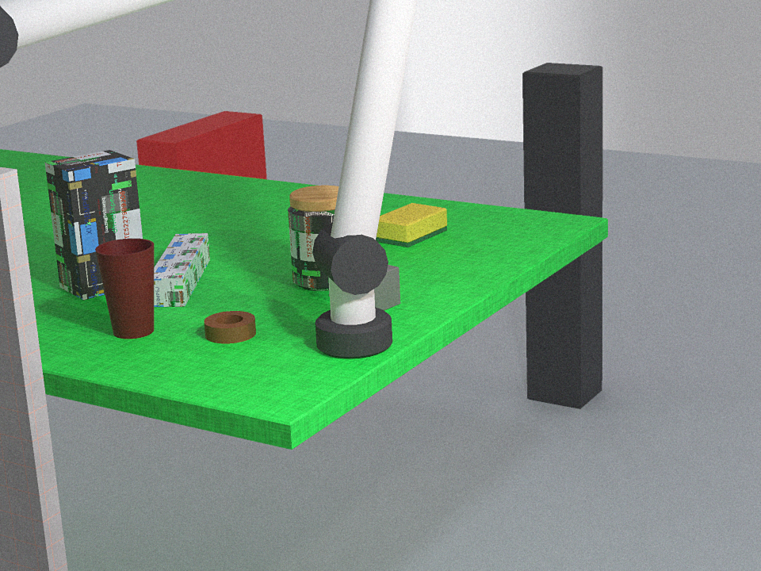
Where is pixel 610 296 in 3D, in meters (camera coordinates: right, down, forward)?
(0.710, 0.033, 4.560)

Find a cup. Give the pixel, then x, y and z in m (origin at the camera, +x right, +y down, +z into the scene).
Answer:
[128,285], at (-0.291, 0.000, 1.711)

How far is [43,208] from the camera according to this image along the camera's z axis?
2317mm

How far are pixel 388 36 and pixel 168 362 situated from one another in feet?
1.441

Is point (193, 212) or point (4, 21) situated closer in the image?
point (4, 21)

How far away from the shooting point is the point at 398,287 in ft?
5.912

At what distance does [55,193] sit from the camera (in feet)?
6.157

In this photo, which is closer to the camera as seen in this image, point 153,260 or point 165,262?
point 153,260

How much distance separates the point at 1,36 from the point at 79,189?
0.464m

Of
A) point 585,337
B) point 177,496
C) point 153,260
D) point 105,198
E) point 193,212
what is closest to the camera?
point 153,260

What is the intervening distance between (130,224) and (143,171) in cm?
64.0

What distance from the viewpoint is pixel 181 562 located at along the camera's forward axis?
309.3 centimetres

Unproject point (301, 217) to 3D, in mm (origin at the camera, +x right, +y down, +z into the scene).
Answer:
(-98, -84, 1842)

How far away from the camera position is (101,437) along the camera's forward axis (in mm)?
3722

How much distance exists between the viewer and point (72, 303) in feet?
6.142

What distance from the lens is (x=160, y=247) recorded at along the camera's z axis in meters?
2.090

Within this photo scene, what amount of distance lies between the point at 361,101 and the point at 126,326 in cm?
39.8

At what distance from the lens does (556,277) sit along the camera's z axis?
367.0 centimetres
